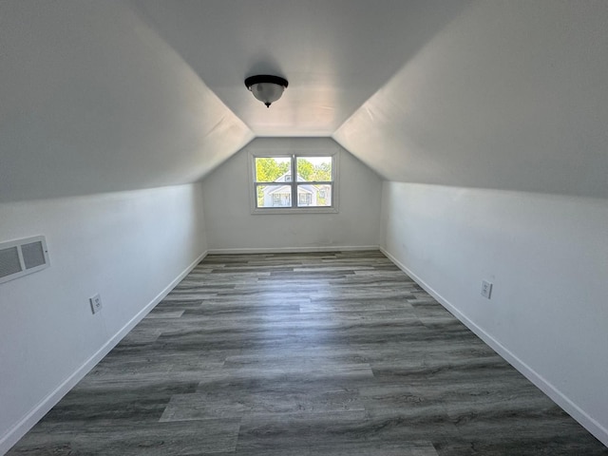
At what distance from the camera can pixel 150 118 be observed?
1511 millimetres

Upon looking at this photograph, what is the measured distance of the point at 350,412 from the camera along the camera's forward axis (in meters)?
1.42

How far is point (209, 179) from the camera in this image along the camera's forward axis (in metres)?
4.19

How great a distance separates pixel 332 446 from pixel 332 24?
197 cm

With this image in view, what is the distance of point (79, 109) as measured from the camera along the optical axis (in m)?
1.10

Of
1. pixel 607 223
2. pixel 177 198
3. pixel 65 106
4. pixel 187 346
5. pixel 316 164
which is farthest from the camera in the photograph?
pixel 316 164

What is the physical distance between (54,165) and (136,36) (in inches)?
31.4

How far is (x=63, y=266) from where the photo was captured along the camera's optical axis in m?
1.58

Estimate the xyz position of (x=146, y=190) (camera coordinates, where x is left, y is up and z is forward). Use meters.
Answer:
(1.62, 0.39, 2.59)

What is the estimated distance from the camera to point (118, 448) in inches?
48.8

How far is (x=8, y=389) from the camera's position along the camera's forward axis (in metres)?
1.25

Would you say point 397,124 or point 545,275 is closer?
point 545,275

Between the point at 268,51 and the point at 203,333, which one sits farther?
the point at 203,333

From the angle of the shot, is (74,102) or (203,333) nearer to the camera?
(74,102)

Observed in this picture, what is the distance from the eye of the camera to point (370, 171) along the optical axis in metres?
4.31

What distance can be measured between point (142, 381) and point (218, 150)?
2411 mm

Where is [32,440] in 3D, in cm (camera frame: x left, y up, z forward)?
(139, -109, 129)

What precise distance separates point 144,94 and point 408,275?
3.30 m

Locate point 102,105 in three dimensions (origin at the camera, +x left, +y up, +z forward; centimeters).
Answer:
(94, 57, 117)

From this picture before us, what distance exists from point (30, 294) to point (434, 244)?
328 cm

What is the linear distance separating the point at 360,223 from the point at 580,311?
321cm

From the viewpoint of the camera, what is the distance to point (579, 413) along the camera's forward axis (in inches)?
53.0

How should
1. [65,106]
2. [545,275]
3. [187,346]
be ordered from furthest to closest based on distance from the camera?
[187,346] > [545,275] > [65,106]
